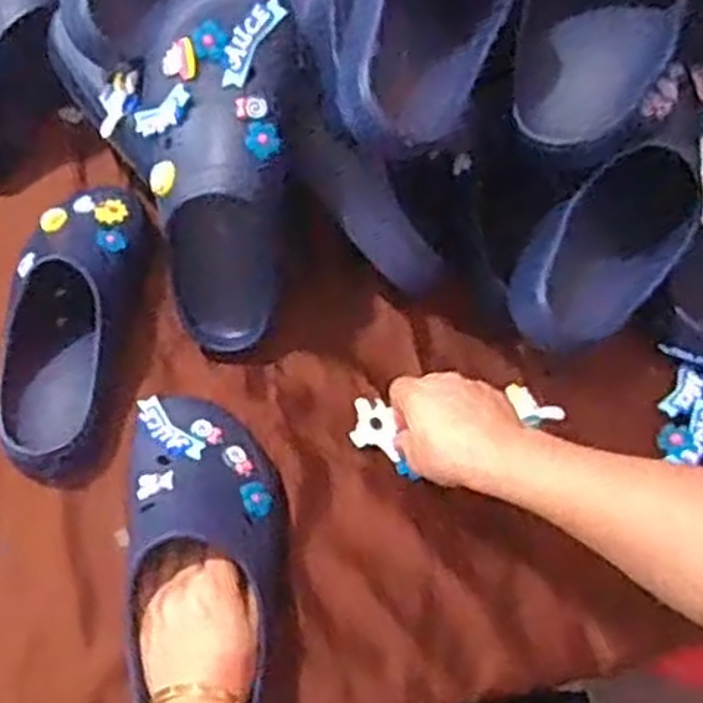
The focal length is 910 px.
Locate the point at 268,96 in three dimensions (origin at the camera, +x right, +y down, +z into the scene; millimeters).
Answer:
(-61, -176, 630)

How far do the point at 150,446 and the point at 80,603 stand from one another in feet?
0.410

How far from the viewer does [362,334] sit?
2.537 feet

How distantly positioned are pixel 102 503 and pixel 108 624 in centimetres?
9.0

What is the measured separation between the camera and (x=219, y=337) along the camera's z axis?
74.7 centimetres

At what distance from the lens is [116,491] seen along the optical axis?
67.0 centimetres

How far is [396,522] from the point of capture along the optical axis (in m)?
0.685

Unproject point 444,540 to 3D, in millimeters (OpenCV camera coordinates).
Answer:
(65, 140, 681)

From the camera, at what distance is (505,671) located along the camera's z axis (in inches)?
24.61

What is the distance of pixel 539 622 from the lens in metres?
0.644

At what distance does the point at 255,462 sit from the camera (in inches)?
25.81

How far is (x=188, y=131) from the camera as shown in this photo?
2.098ft

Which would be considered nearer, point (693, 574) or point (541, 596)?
point (693, 574)

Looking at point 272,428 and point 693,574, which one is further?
point 272,428

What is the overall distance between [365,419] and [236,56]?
28.9 centimetres

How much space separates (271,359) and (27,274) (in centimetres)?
20.9

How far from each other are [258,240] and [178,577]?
0.292 metres

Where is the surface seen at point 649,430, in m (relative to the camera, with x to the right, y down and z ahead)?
(0.230, 0.063, 0.757)

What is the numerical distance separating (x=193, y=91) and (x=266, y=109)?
55 mm

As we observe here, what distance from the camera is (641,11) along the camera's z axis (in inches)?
27.67
